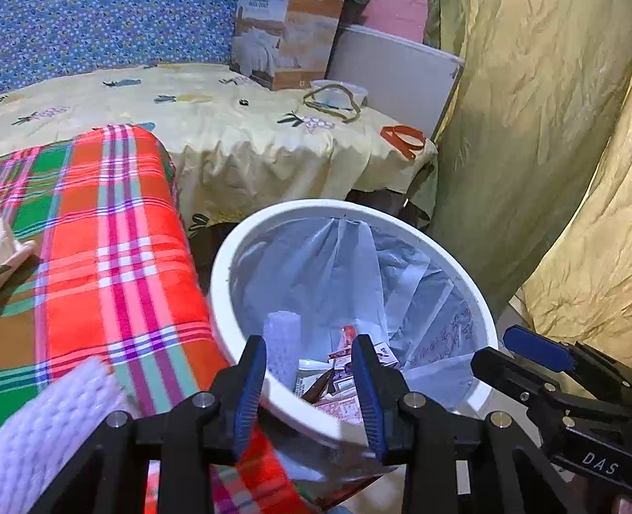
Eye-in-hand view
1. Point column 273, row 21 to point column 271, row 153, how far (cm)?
It's about 77.2 cm.
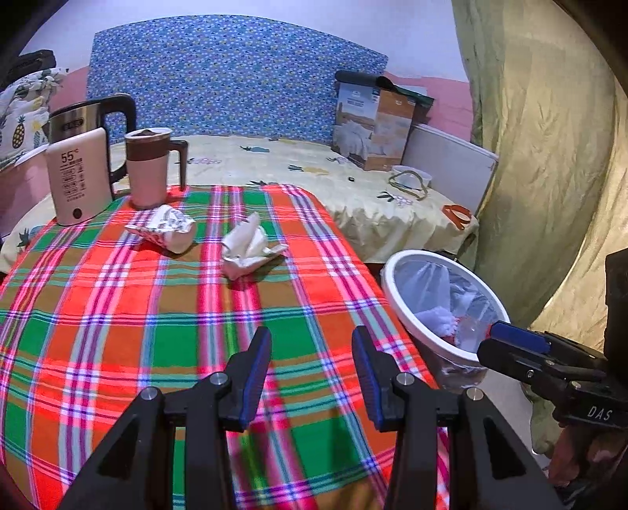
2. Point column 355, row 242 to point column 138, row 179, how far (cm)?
It's about 61.8 cm.
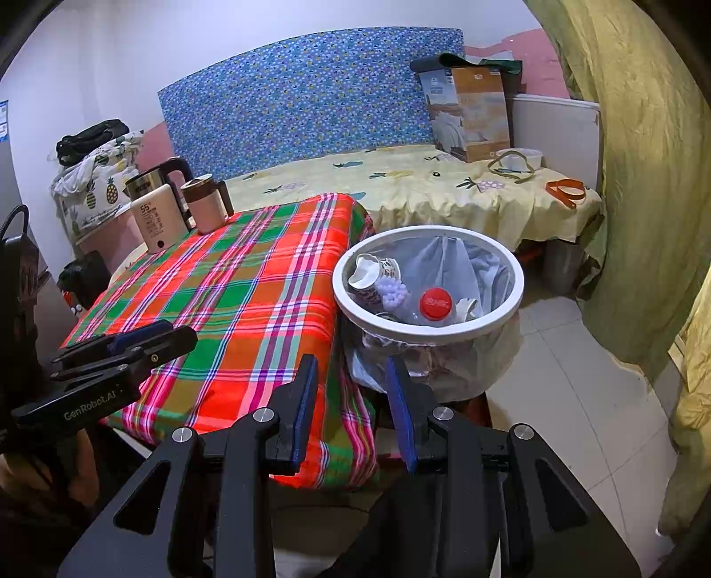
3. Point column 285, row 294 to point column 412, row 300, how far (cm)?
It's about 15.1 cm.
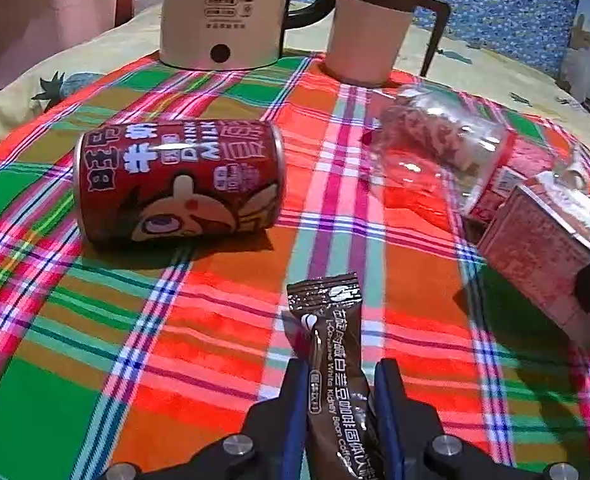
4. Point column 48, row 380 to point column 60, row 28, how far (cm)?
It's about 101.6 cm.
